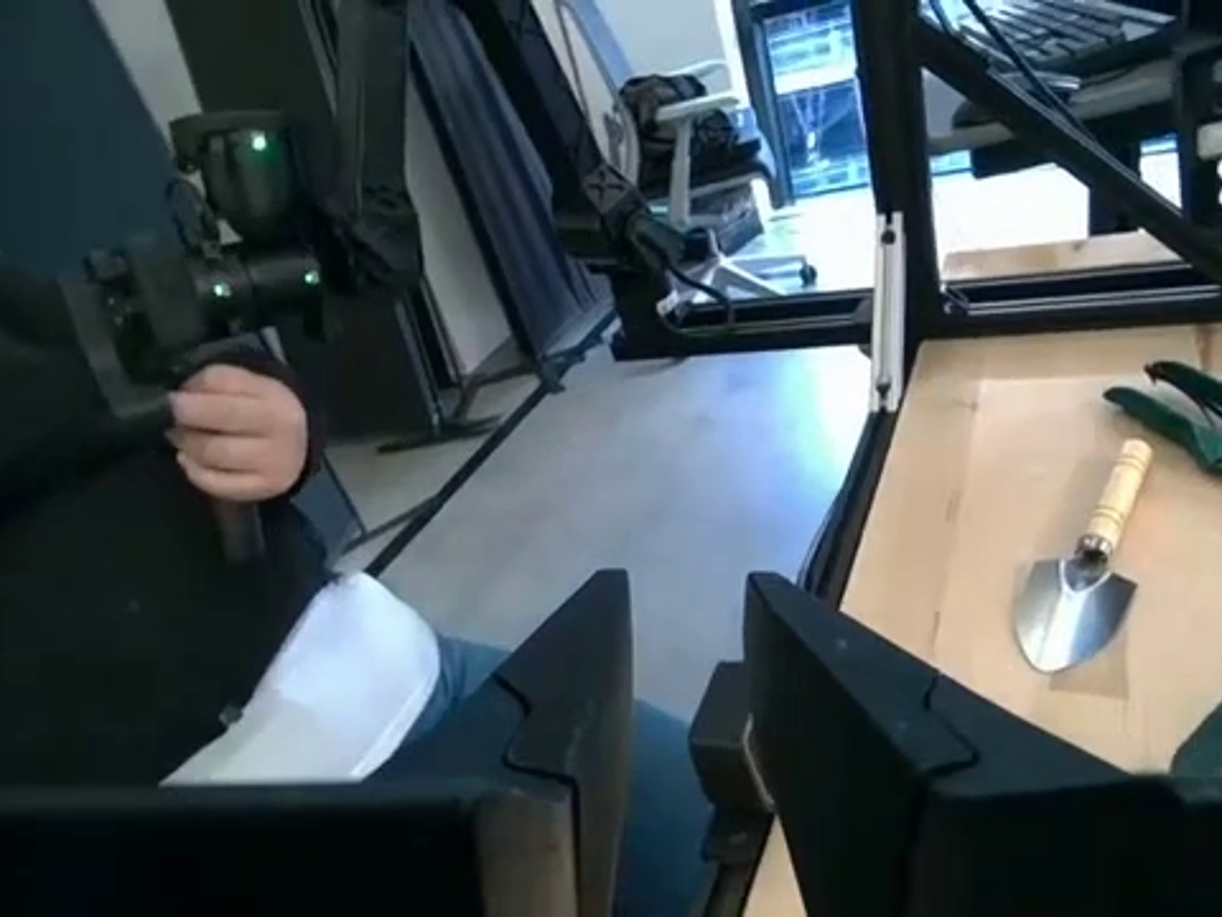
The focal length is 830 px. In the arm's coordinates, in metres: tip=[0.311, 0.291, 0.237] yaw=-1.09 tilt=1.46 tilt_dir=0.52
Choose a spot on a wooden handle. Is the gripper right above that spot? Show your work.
Wooden handle: at (1106, 523)
Where the gripper would land: below the picture
Error right in the picture ≈ 0.180 m
Error up in the picture ≈ 0.275 m
Picture right, in the arm's axes = (cos(yaw), sin(yaw)) = (cos(-1.09), sin(-1.09)) = (0.462, -0.887)
Picture up, in the arm's axes = (-sin(yaw), cos(yaw)) = (0.887, 0.462)
Move = error right × picture right + error up × picture up = 0.180 × (0.462, -0.887) + 0.275 × (0.887, 0.462) = (0.327, -0.033) m
New position = tip + move = (0.311, 0.291) + (0.327, -0.033) = (0.638, 0.258) m
Distance to move = √(0.327² + (-0.033)²) = 0.329 m
Lined up (within 0.02 m)? 0.329 ≥ 0.02, so no
